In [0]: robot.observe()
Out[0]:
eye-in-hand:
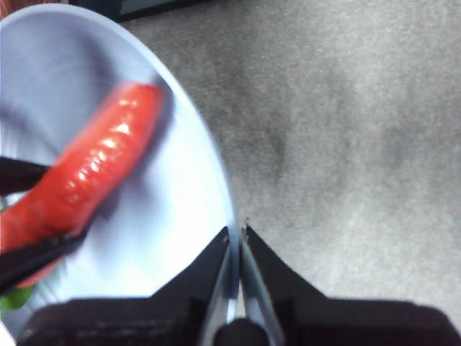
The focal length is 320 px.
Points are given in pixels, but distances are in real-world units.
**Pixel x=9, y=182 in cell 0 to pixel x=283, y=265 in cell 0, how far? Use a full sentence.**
The distance of pixel x=9, y=182 in cell 0 from pixel x=283, y=265 in cell 0 is about 5.8 inches.

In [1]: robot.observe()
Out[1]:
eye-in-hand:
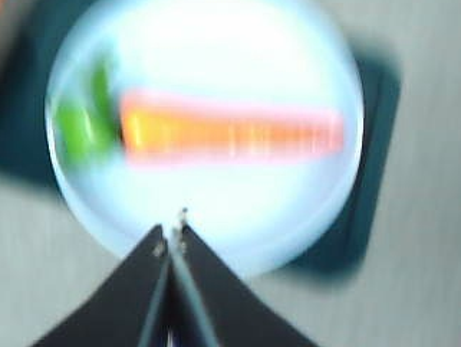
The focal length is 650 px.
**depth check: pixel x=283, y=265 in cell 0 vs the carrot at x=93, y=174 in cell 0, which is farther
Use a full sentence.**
Ranking pixel x=283, y=265 in cell 0 and the carrot at x=93, y=174 in cell 0 by depth, the farther comes out as the carrot at x=93, y=174 in cell 0.

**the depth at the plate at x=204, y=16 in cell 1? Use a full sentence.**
Relative to the camera, the plate at x=204, y=16 in cell 1 sits at a depth of 17.5 inches.

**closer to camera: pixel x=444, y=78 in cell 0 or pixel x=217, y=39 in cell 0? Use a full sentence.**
The nearer to the camera, of pixel x=444, y=78 in cell 0 and pixel x=217, y=39 in cell 0, is pixel x=444, y=78 in cell 0.

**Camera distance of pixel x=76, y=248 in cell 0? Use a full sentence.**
The camera's distance to pixel x=76, y=248 in cell 0 comes out to 7.3 inches.

